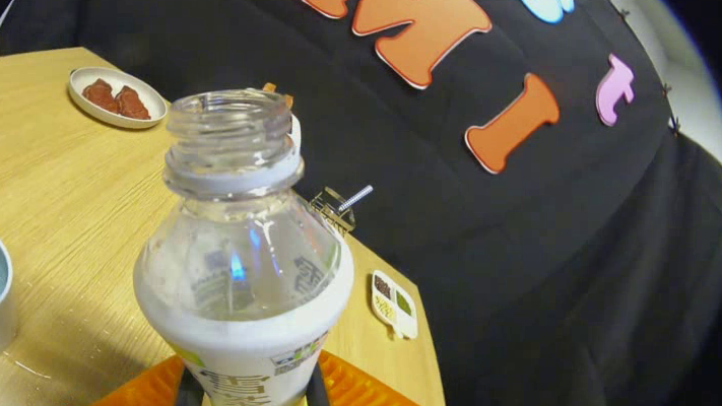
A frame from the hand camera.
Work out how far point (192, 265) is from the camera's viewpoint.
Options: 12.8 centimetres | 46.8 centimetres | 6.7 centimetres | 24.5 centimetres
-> 6.7 centimetres
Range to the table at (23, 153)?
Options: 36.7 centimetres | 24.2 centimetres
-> 24.2 centimetres
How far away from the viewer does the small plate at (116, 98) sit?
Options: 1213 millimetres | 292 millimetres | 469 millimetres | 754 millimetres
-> 469 millimetres
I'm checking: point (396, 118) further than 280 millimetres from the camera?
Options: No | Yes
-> Yes
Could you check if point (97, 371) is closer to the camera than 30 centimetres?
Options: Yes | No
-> Yes
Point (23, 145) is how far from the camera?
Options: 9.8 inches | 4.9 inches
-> 9.8 inches
